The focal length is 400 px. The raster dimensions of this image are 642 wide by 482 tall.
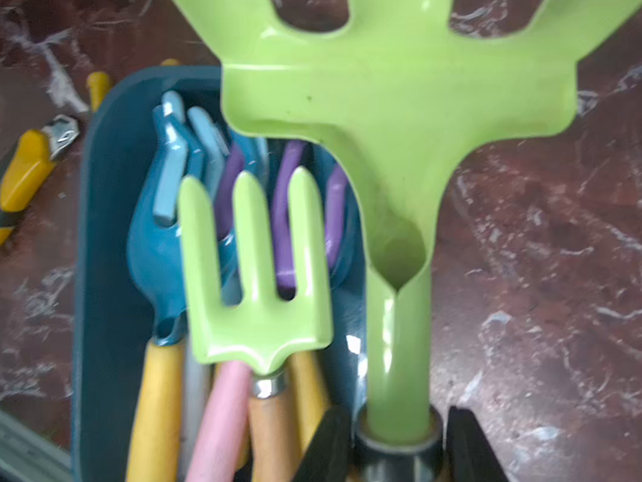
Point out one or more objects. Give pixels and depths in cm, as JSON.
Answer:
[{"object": "rake", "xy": [398, 74], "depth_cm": 7.5}]

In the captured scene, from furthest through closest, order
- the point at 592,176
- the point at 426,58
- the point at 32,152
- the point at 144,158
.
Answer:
the point at 32,152
the point at 144,158
the point at 592,176
the point at 426,58

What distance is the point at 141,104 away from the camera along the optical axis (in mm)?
229

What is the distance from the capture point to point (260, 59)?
0.084 metres

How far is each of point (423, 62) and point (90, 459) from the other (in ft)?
0.912

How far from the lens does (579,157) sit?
0.620 ft

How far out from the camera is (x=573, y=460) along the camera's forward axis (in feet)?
0.697

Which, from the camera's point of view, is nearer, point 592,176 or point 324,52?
point 324,52

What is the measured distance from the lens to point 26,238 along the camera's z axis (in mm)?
363

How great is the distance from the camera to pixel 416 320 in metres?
0.079

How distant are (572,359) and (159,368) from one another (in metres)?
0.220

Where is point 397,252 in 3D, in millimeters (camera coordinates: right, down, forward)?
(15, 2, 79)

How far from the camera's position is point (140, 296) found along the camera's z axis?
0.892 feet

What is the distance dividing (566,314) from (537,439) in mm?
69

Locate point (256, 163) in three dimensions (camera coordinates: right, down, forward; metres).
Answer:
(-0.031, -0.037, 0.213)

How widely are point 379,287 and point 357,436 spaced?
0.088ft

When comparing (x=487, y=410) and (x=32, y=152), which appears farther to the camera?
(x=32, y=152)

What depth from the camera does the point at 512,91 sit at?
0.245ft
